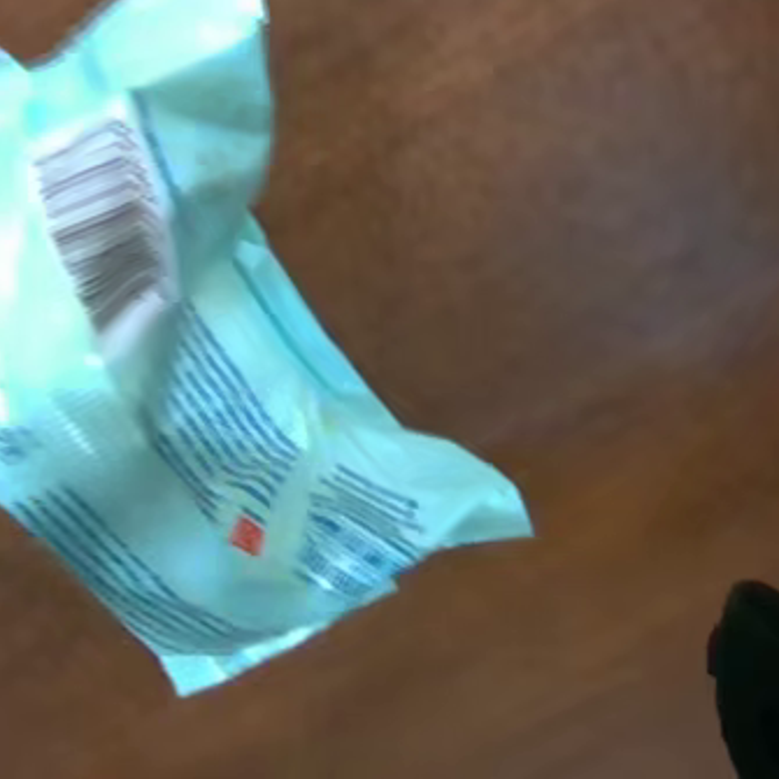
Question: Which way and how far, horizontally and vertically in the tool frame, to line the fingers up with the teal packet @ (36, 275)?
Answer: Left 37mm and up 41mm

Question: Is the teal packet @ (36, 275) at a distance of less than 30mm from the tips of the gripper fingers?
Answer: No

